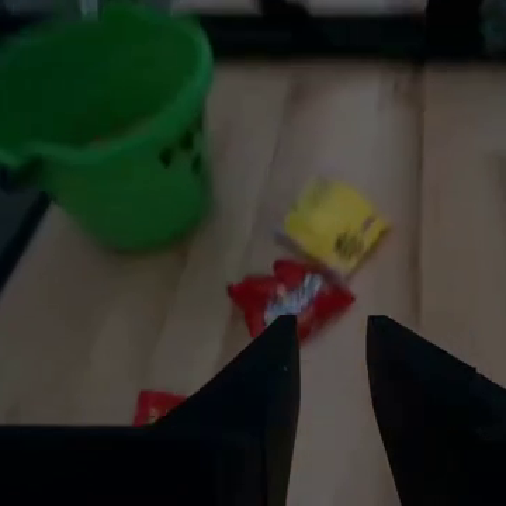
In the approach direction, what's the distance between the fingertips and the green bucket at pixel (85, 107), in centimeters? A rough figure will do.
29 cm
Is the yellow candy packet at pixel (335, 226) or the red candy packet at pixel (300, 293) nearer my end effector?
the red candy packet
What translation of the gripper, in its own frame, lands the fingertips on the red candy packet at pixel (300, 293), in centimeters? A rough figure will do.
left by 1 cm / down by 8 cm / forward by 20 cm
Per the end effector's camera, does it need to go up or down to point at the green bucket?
up
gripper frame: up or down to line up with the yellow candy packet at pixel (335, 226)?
down
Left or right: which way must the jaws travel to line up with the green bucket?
left
